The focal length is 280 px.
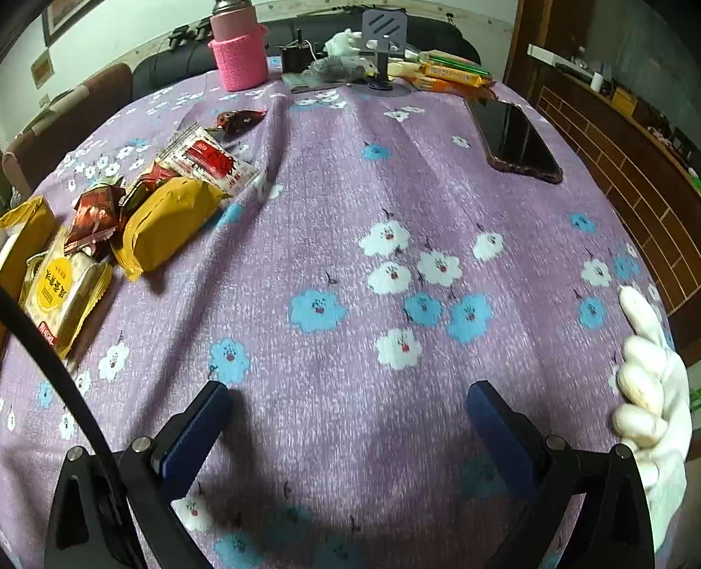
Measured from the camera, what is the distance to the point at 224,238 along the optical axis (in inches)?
5.66

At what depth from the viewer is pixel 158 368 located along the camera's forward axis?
11.0 centimetres

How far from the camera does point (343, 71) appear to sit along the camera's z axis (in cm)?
30.7

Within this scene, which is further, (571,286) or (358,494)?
(571,286)

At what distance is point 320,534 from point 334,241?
5.52 inches

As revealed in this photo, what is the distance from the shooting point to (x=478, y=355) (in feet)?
0.37

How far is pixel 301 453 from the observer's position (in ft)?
0.31

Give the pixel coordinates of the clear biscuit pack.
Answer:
(61, 290)

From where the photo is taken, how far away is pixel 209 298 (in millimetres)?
130

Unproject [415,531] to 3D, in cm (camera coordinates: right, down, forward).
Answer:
(2.5, 9.2, 7.3)

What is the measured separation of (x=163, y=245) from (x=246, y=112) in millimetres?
169

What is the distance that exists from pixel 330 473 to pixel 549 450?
3.04 inches

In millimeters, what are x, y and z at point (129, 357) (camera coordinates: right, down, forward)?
(-118, 37, 113)

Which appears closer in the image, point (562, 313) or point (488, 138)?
point (562, 313)

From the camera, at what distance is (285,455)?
9.3 centimetres

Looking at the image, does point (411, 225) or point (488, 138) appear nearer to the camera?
point (411, 225)

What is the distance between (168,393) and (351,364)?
0.286 feet

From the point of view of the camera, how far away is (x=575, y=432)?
8.8 cm
